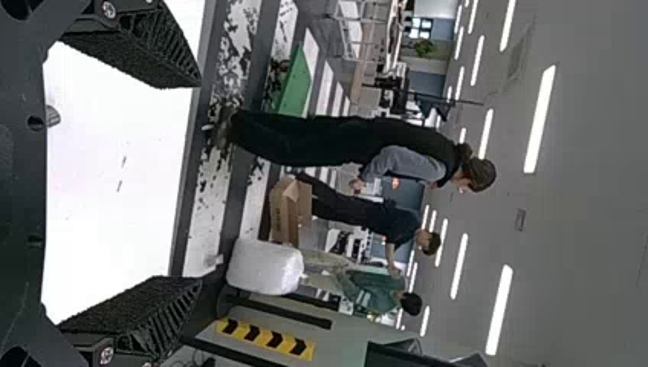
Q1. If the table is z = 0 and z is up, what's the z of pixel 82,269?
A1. 0.0 in

